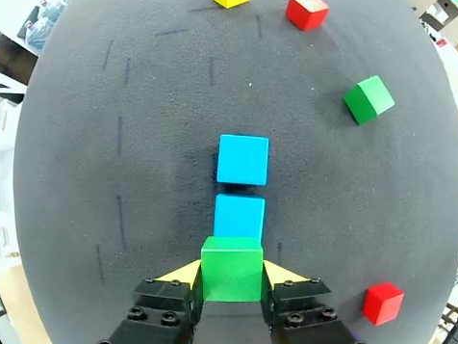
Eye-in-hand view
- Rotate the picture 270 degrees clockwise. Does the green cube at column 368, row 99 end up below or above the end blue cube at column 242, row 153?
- above
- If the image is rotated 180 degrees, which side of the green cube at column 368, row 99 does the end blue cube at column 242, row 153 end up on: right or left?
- right
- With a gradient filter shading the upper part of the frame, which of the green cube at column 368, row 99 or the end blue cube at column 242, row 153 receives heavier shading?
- the green cube
